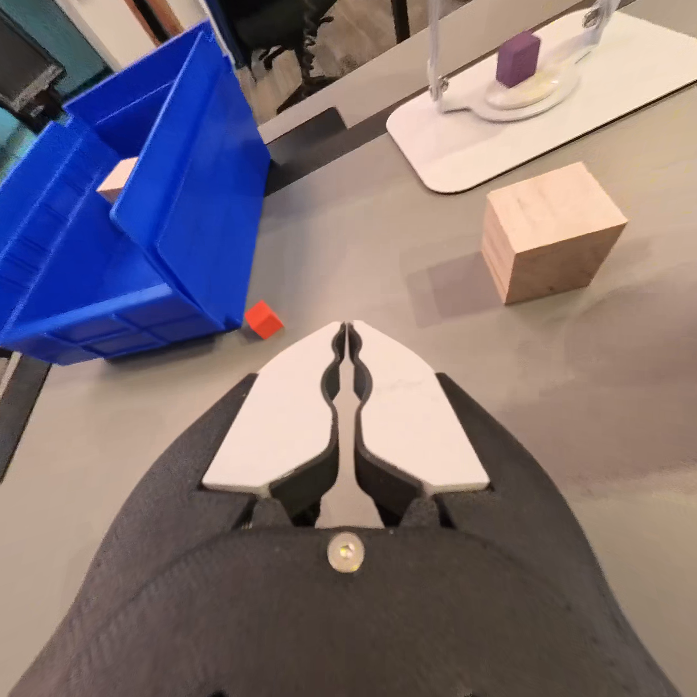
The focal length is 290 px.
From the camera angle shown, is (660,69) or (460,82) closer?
(660,69)

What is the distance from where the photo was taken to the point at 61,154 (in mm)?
329

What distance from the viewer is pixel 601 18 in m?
0.248

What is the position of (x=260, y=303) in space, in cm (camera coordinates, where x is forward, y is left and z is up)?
(24.8, 7.4, 3.8)

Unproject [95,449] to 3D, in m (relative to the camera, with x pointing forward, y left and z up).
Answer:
(0.267, 0.231, -0.093)

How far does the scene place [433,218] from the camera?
9.85 inches

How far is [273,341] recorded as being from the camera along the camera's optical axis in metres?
0.251

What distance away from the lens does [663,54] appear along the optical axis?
0.776 feet

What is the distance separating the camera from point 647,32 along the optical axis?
25.2 cm

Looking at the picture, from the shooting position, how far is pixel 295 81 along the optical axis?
2331 mm

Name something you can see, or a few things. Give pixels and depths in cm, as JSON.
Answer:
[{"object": "big wooden cube", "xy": [547, 233], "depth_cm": 15.3}, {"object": "small red cube", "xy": [263, 319], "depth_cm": 23.9}, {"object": "blue bin", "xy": [180, 226], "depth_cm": 20.7}, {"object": "white board", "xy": [490, 143], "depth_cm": 25.9}, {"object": "grey table", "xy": [339, 245], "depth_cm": 27.5}]

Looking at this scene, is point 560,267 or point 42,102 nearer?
point 560,267

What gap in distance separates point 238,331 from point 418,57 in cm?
41.7

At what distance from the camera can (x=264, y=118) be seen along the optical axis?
7.344 ft

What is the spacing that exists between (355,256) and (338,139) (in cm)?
19.3

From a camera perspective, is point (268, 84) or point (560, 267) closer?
point (560, 267)

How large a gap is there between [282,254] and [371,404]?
252mm

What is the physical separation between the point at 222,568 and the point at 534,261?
0.614 ft
